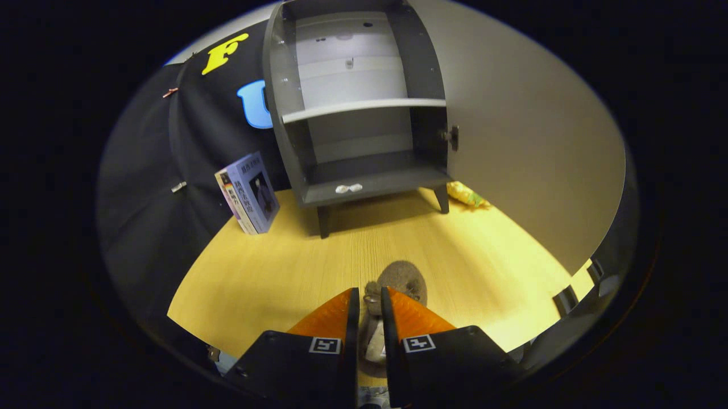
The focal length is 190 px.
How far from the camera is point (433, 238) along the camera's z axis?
405mm

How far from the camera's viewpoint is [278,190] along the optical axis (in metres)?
0.747

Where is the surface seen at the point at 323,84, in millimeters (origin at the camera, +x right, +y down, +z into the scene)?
(-139, -463, 441)

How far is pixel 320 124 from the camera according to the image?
1.720ft

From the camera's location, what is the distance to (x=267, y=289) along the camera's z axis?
0.315m

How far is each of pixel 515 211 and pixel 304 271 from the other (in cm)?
41.1

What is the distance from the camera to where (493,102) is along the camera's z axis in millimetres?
179

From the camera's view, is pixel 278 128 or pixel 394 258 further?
pixel 394 258

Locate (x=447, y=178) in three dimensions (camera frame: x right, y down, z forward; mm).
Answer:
(177, -86, 380)

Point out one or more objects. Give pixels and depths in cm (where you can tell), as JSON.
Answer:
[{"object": "cabinet door", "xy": [529, 147]}, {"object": "dark grey shoe cabinet", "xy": [364, 187], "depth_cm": 38.9}, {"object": "pale shelf", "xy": [363, 105], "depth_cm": 27.7}, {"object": "small grey fuzzy shoe", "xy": [402, 279]}, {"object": "small dark knob", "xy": [453, 137], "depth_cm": 31.8}, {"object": "wooden table", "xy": [273, 267], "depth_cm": 37.4}]

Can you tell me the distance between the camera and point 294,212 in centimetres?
57.1

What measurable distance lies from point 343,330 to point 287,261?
367mm

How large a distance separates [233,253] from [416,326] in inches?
20.98

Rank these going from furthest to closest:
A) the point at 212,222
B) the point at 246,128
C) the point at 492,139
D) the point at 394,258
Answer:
the point at 212,222 > the point at 246,128 > the point at 394,258 > the point at 492,139

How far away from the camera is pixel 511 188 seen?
216 millimetres

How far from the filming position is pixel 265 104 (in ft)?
1.666

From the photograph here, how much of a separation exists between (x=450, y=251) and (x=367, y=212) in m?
0.259

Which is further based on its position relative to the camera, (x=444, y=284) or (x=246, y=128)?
(x=246, y=128)
